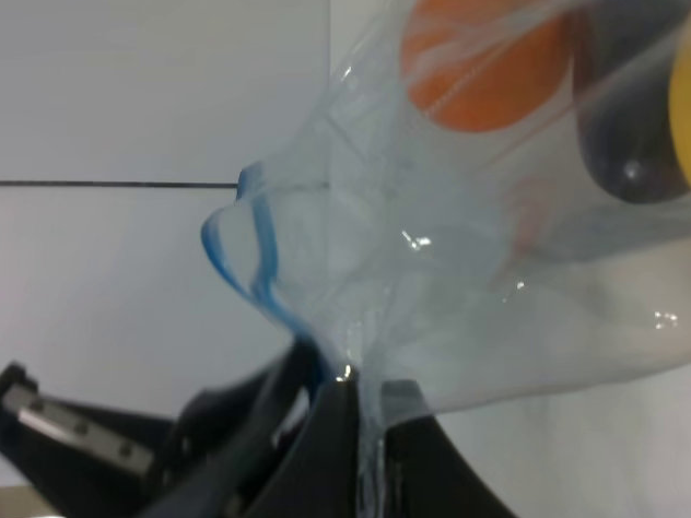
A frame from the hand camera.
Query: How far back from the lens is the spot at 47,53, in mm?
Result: 527
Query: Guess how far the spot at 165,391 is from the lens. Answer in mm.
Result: 451
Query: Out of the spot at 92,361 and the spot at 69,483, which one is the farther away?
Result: spot at 92,361
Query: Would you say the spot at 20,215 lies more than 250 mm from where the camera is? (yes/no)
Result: Yes
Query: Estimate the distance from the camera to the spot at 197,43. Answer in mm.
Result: 526
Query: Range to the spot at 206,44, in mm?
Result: 525
